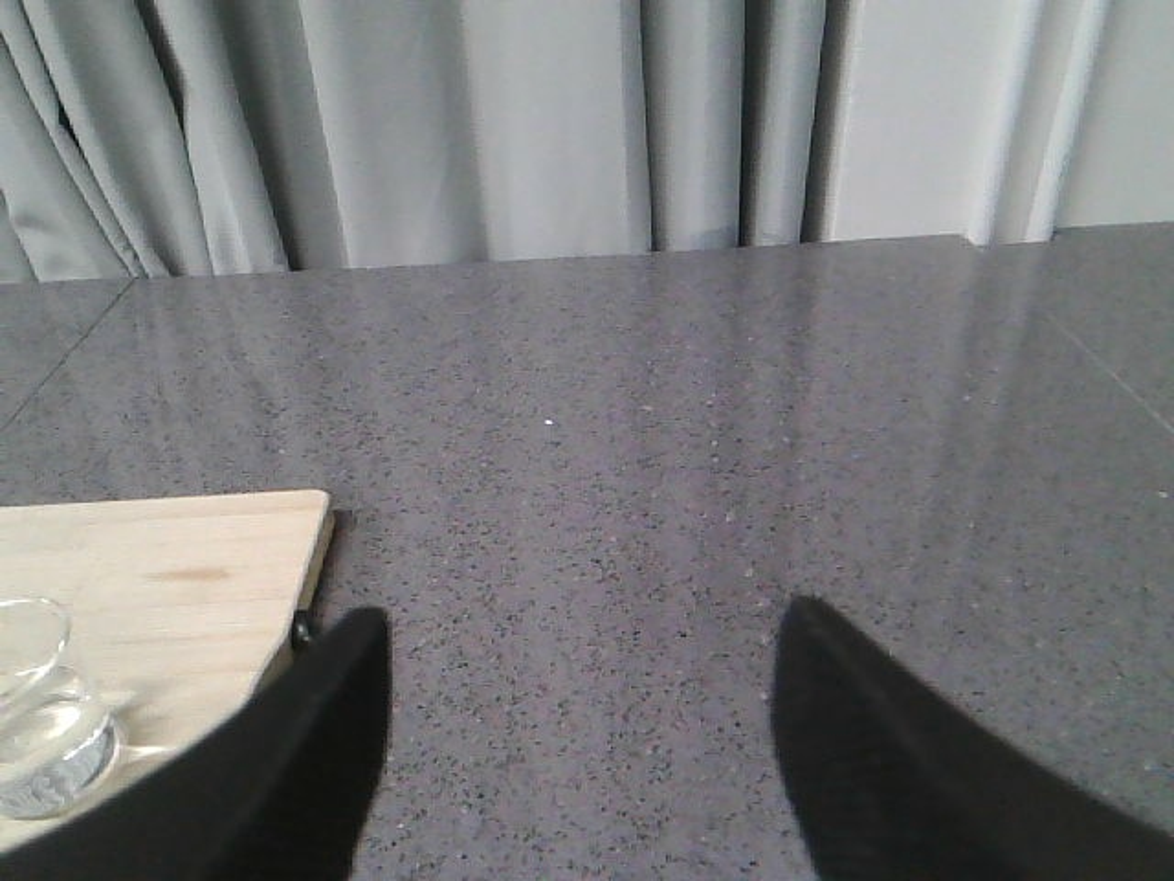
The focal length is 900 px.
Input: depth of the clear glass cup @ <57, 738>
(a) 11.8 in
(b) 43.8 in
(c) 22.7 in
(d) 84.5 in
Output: a
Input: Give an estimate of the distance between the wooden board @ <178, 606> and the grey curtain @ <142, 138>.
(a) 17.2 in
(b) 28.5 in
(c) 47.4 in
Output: a
